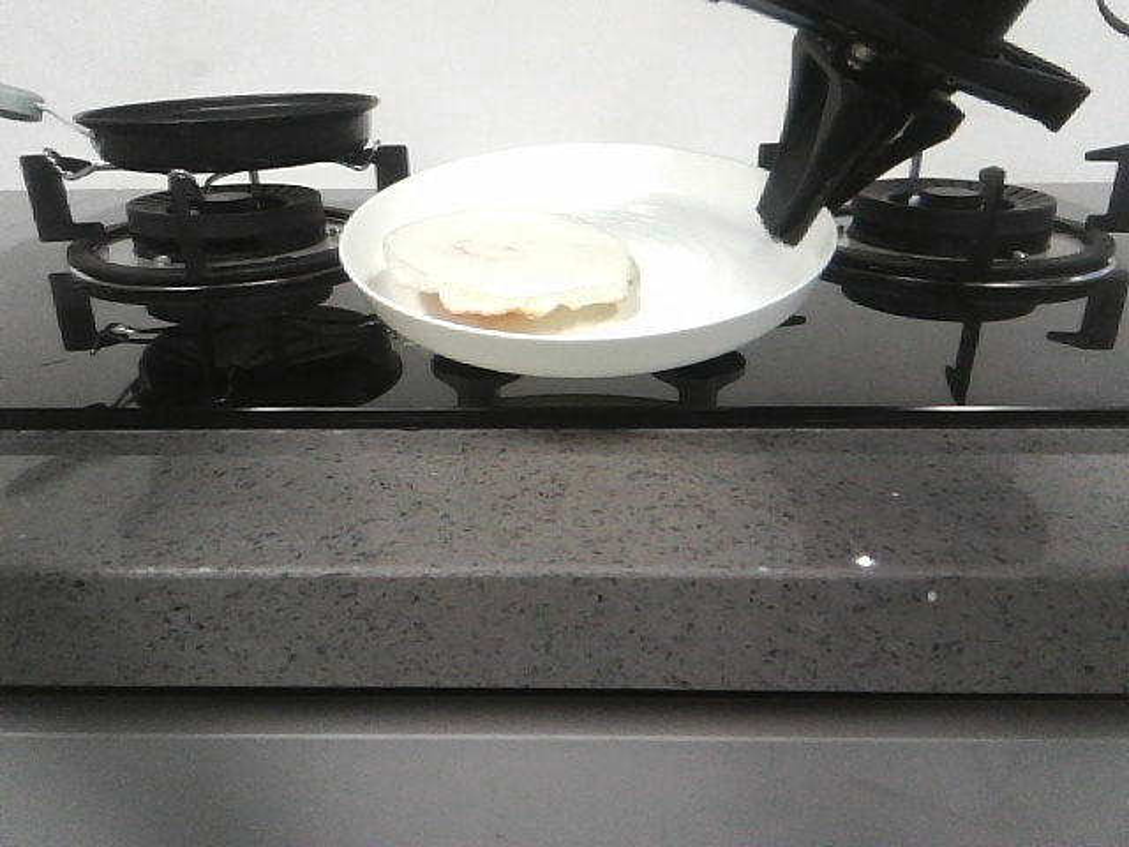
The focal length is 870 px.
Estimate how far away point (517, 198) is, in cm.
40.3
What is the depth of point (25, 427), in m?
0.313
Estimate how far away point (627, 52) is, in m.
0.743
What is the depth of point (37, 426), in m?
0.314
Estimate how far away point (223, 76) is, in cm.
76.0
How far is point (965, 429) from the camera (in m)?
0.307
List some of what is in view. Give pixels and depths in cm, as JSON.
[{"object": "fried egg", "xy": [530, 251], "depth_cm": 42.4}, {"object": "white round plate", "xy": [530, 251], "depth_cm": 42.4}, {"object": "black glass gas cooktop", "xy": [217, 299], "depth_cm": 44.9}]
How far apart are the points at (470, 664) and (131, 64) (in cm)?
72.8
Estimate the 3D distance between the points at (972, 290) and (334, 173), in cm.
56.4
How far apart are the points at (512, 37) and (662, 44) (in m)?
0.128
